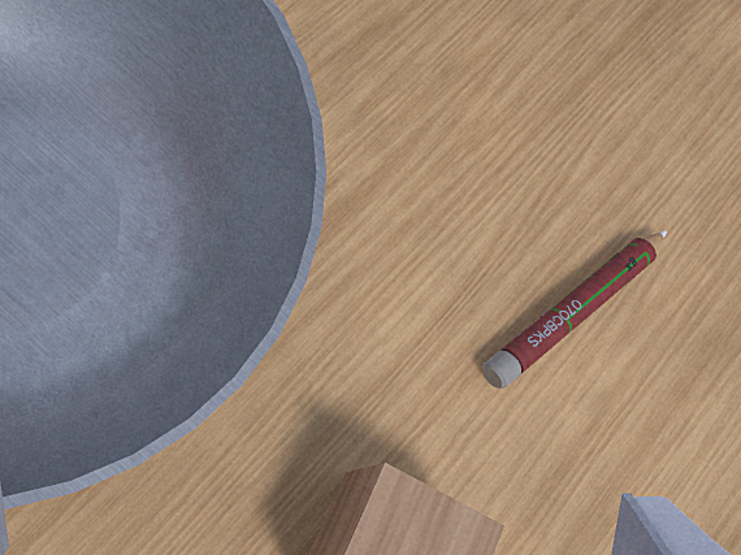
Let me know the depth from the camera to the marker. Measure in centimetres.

29.6cm

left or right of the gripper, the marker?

Right

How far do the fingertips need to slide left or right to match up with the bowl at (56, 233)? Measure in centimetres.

Left: 8.4cm

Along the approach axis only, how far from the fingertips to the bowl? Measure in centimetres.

16.7cm

